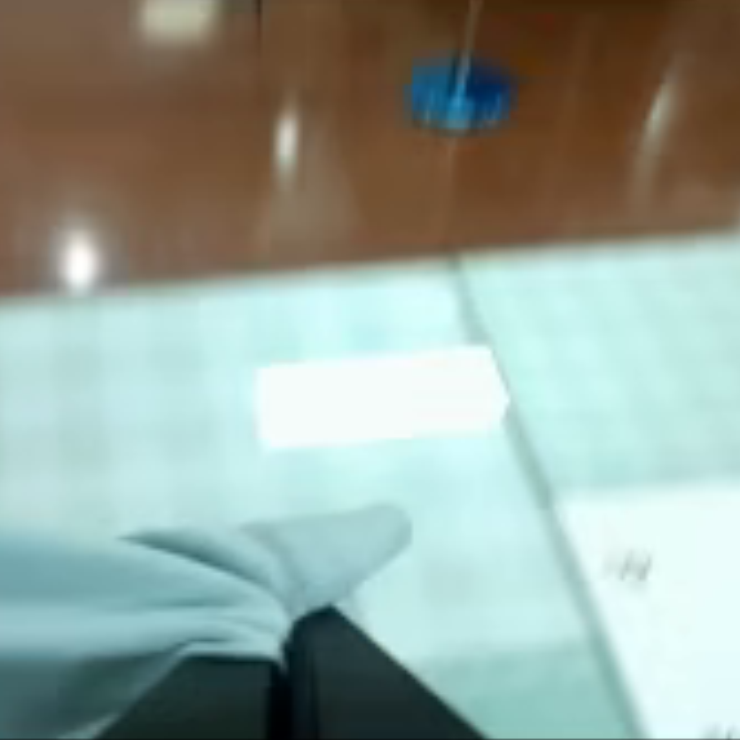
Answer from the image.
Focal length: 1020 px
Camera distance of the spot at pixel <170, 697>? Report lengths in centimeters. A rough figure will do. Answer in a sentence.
The z-distance from the camera to the spot at pixel <170, 697> is 14 cm.

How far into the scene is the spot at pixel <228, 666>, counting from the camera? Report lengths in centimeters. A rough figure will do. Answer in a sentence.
The range from the camera to the spot at pixel <228, 666> is 15 cm.

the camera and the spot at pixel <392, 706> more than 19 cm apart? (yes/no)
no

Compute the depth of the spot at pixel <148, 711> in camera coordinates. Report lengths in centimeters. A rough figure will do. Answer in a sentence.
Along the camera's viewing axis, the spot at pixel <148, 711> is 13 cm out.

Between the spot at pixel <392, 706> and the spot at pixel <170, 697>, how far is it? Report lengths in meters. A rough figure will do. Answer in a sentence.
A string stretched from the spot at pixel <170, 697> to the spot at pixel <392, 706> would measure 0.03 m.

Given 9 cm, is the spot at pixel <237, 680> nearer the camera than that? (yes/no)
no

